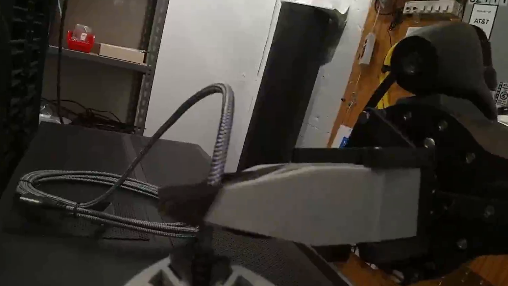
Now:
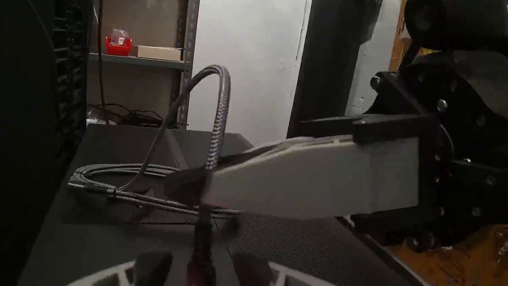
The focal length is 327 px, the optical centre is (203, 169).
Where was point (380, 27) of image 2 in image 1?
[340, 51]
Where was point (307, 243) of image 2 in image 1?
[261, 265]
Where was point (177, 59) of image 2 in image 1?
[139, 61]
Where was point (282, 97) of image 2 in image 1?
[241, 110]
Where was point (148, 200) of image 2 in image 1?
[101, 212]
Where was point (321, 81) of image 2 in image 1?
[280, 98]
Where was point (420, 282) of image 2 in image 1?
out of view
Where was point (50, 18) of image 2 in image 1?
[11, 7]
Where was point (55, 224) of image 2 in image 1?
out of view
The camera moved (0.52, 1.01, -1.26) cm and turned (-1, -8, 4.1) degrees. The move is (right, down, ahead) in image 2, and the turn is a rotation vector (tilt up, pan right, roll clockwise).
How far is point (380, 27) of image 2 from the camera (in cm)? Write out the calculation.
Match in image 1: (340, 51)
Lens distortion: too large to triangulate
Depth by eye ≈ 144.7 cm
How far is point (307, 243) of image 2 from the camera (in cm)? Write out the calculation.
Match in image 1: (261, 265)
Lens distortion: small
With the camera's turn undone = (261, 265) rotated by (1, 8, -4.1) degrees = (316, 256)
Disparity in y = 256 - 243 = 13 px
Pixels from centre = 256 - 169 = 87 px
Depth = (focal length * move down - pixels from centre * move ahead) / disparity = (327 * 1.01 - 87 * (-1.26)) / 13 = (330.27 - (-109.62)) / 13 = 439.89 / 13 = 33.8 cm
